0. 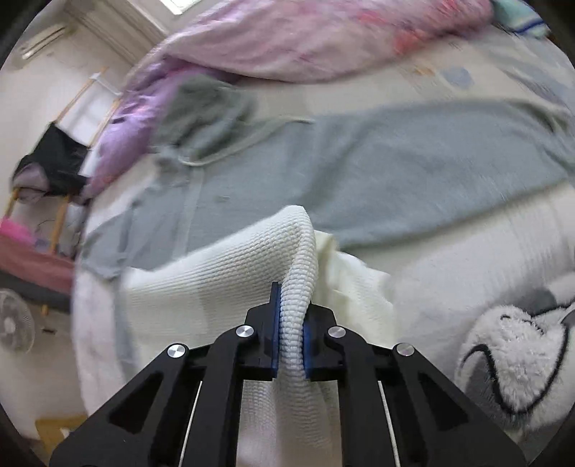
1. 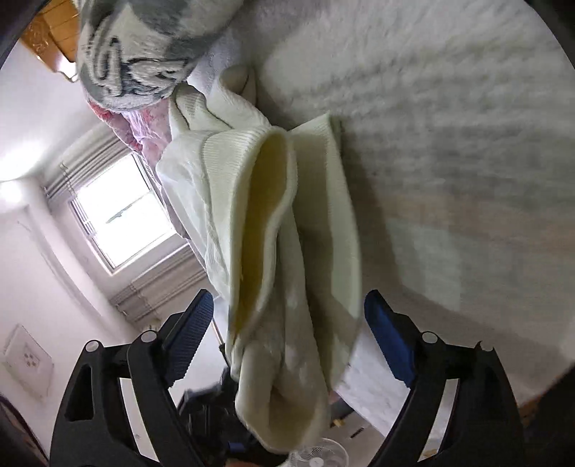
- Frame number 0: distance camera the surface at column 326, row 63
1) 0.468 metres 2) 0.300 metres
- 2
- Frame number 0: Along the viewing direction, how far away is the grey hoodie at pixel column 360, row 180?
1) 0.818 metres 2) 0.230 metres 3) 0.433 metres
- 2
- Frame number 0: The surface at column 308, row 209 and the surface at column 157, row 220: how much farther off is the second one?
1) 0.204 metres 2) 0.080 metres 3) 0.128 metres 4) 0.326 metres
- 3
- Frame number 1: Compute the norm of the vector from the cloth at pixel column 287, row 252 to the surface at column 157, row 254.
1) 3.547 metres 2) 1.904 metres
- 1
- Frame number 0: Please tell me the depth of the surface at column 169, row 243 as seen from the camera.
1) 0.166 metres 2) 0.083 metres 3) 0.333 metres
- 3
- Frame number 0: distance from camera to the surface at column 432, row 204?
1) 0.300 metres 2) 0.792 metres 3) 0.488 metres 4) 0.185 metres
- 4
